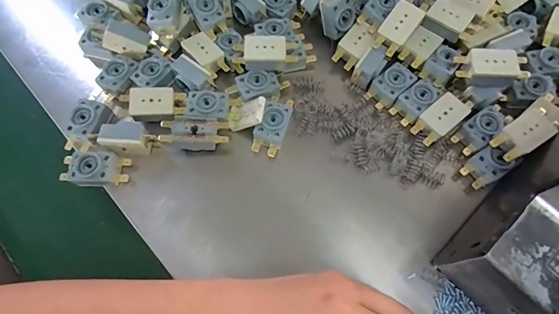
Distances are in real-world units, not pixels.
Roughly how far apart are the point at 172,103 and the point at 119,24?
94 millimetres

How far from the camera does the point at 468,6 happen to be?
327 mm

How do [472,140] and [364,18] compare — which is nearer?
[472,140]

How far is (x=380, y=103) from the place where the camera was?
0.32m

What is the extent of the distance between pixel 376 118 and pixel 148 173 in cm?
21.5

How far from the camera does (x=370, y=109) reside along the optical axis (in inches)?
12.75

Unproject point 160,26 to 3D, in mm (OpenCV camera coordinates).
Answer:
(-113, -124, 328)

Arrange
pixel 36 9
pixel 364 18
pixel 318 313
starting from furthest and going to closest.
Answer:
1. pixel 36 9
2. pixel 364 18
3. pixel 318 313

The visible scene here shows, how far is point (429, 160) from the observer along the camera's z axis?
30.6 centimetres

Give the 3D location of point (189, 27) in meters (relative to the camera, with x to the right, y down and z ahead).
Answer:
(-0.089, -0.129, 0.344)

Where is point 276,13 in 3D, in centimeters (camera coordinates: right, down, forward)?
(-0.4, -14.7, 35.5)

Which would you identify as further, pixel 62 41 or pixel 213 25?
pixel 62 41

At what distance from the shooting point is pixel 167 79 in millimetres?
334

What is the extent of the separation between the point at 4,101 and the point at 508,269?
0.61 meters

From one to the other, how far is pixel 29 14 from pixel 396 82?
68.6 centimetres

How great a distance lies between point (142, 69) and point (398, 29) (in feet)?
0.79

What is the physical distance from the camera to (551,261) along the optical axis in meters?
0.20

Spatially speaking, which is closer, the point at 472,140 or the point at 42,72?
the point at 472,140

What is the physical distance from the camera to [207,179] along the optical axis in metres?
0.31

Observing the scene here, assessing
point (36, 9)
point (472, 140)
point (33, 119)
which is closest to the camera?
point (472, 140)

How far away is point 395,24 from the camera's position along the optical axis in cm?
31.6

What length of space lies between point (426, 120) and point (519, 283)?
5.93 inches

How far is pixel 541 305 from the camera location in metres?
0.19
